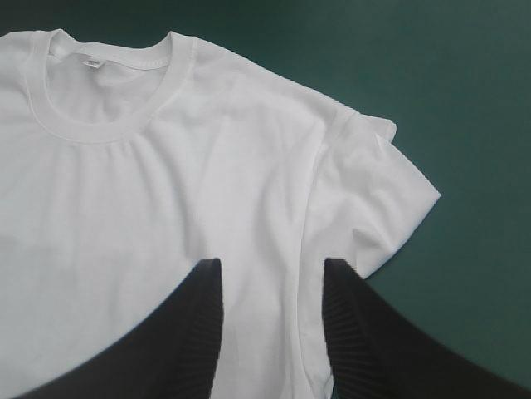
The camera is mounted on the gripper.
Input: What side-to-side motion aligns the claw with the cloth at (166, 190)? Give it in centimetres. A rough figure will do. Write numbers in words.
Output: eight centimetres left
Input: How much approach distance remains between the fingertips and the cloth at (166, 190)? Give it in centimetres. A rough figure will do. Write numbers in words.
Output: twenty-two centimetres
